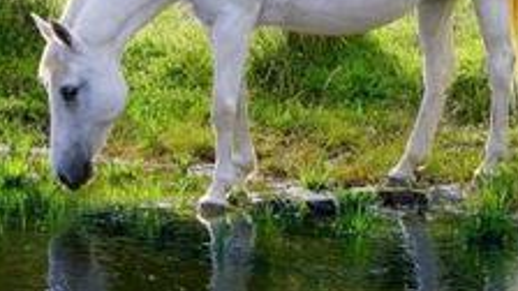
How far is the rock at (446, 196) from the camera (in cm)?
1086.3
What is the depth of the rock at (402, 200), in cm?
1061.7
